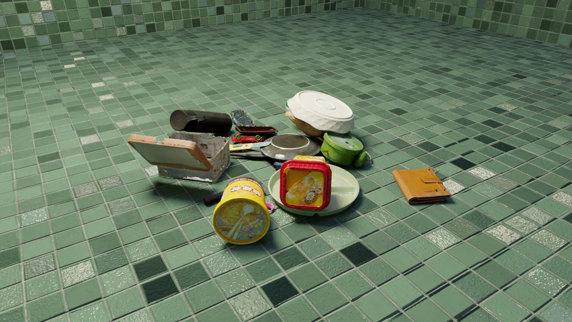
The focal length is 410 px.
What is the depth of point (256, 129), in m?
1.297
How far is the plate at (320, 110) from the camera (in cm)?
121.7
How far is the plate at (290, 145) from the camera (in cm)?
119.6
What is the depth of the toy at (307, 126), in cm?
126.0
